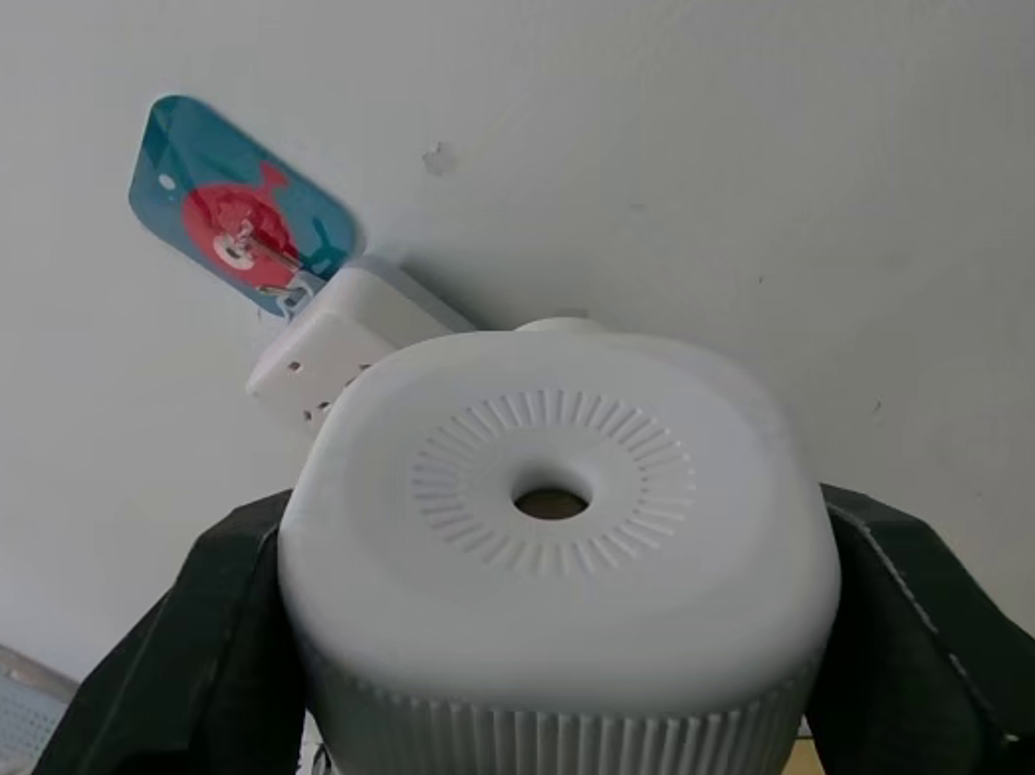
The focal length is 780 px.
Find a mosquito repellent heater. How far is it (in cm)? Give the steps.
Location: (560, 573)
Opposite edges: (283, 574), (826, 642)
Size in pixels = √((826 − 283)² + (642 − 574)²) = 547 px
Real size ≈ 4.9 cm
Distance from the camera = focal length × real size ÷ size in pixels = 780 × 4.9 ÷ 547 = 7.0 cm
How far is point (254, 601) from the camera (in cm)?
6.9
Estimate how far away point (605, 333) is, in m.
0.10
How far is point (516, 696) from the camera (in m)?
0.06
